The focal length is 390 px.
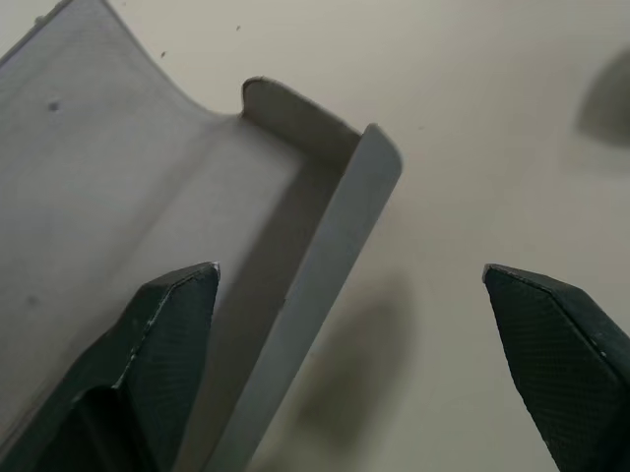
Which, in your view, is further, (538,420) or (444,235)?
(444,235)

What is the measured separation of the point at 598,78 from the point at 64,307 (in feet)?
0.706

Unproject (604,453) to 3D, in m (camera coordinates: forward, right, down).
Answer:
(0.060, 0.045, 0.034)

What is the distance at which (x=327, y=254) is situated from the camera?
105mm

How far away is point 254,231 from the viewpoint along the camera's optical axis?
127 millimetres

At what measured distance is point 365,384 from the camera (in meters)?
0.113

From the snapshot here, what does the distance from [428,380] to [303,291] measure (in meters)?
0.047

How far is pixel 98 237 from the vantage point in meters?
0.115

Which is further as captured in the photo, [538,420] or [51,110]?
[51,110]

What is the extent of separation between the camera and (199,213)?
0.413ft

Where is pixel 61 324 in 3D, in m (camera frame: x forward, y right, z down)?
(0.103, -0.068, 0.023)

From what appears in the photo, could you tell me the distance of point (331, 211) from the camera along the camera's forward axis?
0.101m

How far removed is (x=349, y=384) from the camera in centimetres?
11.2

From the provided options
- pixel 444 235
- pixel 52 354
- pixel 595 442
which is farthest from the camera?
pixel 444 235

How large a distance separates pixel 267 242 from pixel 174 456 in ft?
0.225

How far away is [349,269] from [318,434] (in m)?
0.047

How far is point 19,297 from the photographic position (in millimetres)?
104

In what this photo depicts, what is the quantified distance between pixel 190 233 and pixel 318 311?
48 mm

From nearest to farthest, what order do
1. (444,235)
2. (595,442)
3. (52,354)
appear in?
(595,442) → (52,354) → (444,235)

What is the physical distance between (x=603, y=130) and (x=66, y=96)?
0.196 meters

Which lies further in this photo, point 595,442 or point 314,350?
point 314,350

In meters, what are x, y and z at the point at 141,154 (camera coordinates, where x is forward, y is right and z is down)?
(0.128, -0.058, -0.028)

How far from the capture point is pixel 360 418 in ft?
0.358
